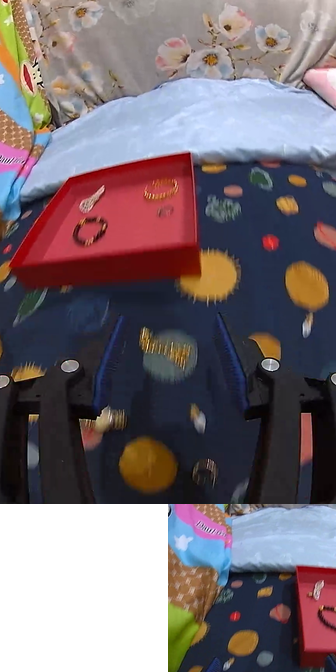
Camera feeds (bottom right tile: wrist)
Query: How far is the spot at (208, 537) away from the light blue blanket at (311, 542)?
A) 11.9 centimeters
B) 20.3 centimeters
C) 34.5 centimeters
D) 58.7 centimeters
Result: C
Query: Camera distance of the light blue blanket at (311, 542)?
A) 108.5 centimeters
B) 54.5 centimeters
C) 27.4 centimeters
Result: B
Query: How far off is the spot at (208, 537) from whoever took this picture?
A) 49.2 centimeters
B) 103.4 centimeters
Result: A
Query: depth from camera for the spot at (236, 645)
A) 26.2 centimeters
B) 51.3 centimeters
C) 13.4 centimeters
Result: A
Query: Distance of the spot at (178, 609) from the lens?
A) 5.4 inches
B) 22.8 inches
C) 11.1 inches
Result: C
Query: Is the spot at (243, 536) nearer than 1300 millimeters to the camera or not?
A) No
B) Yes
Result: B
